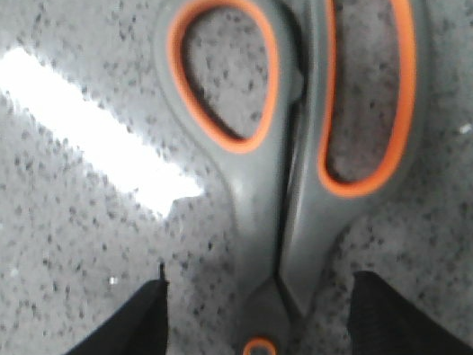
1. How far vertically does the scissors @ (x=292, y=208) sit from the gripper's forward line, in the gripper's own frame? I need it in m. Count down as positive.
-0.020
2. Where is the scissors @ (x=292, y=208) left-right relative to the gripper fingers, and how far? I need it in m. Count right as positive.
+0.009
3. How far does the scissors @ (x=292, y=208) lie from the point of view of this shot? I need it in m.
0.129
